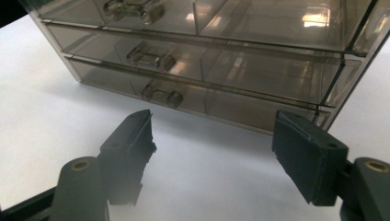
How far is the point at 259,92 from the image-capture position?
0.122 metres

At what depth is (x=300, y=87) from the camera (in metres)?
0.108

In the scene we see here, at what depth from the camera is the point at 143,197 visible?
127 mm

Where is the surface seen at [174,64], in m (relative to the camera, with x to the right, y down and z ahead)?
(-0.014, -0.030, 0.134)

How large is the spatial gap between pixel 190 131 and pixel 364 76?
15.6 centimetres

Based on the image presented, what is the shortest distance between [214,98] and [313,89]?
0.205 ft

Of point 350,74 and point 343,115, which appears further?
point 343,115

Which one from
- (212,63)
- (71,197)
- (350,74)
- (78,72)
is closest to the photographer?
(71,197)

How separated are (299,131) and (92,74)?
185 millimetres

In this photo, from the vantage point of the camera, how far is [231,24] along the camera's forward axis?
9.8cm

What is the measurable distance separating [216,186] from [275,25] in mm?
96

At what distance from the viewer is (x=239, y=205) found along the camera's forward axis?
11.7cm

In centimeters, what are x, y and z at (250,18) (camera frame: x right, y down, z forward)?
(2.6, -4.2, 9.3)

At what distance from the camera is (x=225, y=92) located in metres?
0.134

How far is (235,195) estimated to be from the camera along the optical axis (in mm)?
121

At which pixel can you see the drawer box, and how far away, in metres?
(207,59), 0.121 metres

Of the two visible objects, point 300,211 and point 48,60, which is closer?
point 300,211

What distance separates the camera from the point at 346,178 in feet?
0.202
